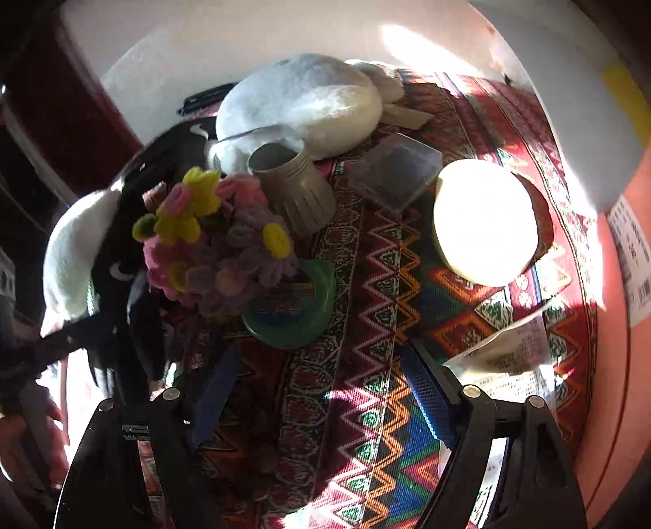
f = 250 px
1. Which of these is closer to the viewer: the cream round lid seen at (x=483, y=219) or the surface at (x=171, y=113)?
cream round lid seen at (x=483, y=219)
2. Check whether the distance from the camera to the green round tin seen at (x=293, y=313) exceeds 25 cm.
no
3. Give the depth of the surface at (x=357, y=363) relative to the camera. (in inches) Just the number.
5.2
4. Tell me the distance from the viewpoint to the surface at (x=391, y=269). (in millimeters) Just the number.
153
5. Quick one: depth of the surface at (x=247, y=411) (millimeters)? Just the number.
131
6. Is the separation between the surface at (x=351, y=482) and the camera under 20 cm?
yes
